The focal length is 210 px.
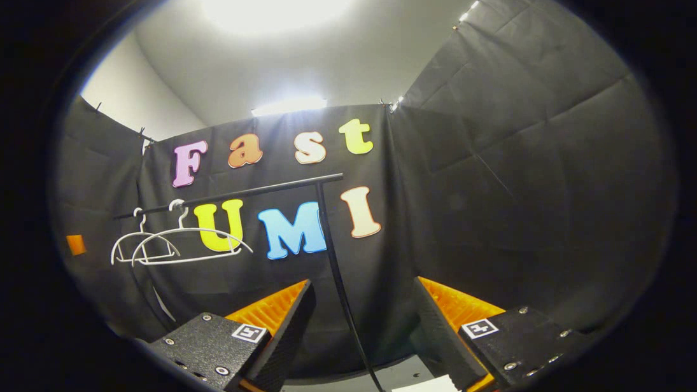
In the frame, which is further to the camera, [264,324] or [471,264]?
[471,264]

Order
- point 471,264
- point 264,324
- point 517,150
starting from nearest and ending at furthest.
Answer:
point 264,324 < point 517,150 < point 471,264

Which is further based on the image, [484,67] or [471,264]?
[471,264]

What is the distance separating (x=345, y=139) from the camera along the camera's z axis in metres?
1.227

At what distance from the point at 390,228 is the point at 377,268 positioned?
0.268 meters

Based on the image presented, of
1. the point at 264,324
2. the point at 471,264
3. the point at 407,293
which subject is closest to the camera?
the point at 264,324

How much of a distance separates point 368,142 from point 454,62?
0.771 metres

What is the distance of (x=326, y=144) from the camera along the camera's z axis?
3.958 ft

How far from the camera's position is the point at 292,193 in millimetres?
1109

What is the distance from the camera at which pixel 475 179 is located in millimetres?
590

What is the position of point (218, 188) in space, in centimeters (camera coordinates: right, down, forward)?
(-77.6, -4.7, 103.6)

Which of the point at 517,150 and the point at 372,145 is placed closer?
the point at 517,150

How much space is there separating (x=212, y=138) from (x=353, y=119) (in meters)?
0.974

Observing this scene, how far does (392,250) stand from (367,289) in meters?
0.283

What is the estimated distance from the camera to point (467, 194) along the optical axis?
636 millimetres

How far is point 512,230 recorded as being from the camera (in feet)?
1.443

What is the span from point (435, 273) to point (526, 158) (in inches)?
27.00

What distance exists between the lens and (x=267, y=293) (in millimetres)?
905

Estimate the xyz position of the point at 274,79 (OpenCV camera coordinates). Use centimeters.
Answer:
(-98.9, -167.1, 209.0)

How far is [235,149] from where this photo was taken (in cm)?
109.9

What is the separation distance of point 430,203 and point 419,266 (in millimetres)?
386

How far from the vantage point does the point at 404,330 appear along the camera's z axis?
921 millimetres

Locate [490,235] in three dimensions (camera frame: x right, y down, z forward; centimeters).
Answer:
(45.0, 15.0, 52.6)
